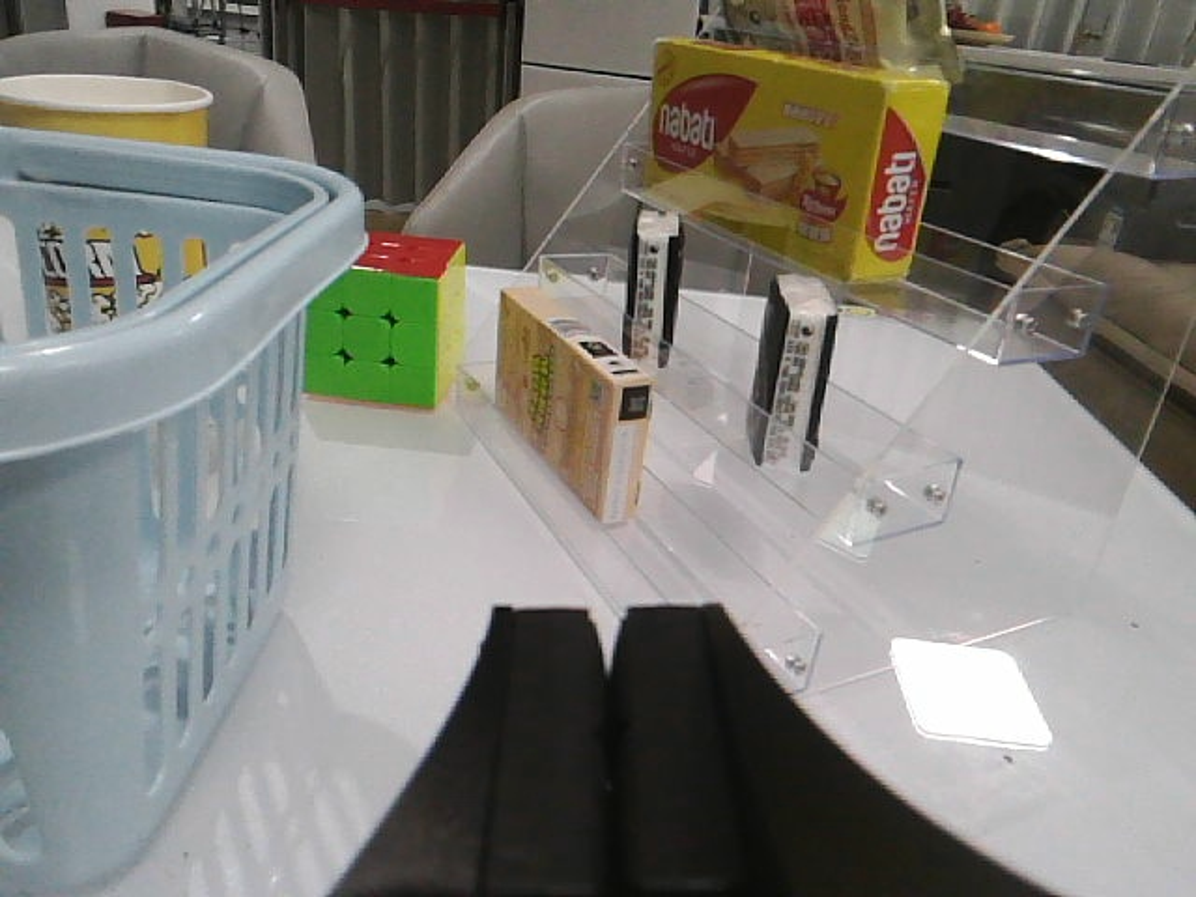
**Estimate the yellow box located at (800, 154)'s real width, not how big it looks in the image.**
My estimate is 91mm.

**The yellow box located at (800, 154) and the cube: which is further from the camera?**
The cube is deeper.

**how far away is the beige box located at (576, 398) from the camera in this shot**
Somewhere near 490mm.

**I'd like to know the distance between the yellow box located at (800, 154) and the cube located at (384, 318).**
Straight line: 271mm.

